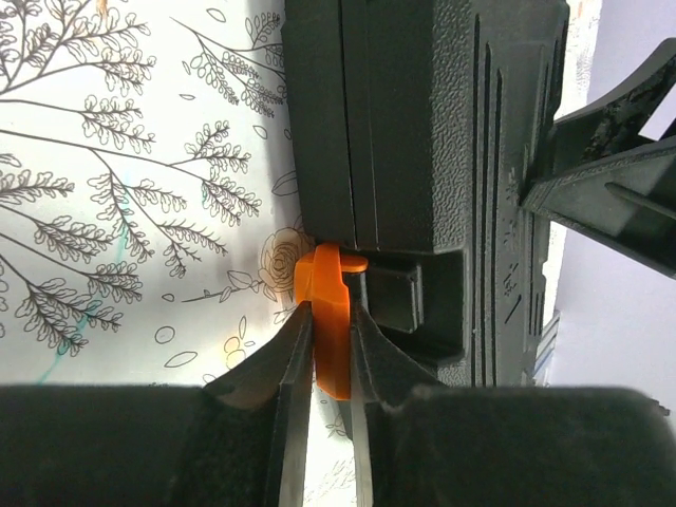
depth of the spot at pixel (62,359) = 10.4 cm
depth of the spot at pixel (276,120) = 14.7 cm
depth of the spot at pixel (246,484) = 5.3 cm
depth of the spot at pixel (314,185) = 14.5 cm
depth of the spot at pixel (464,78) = 11.2 cm
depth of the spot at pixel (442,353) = 14.9 cm
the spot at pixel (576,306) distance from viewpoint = 73.5 cm
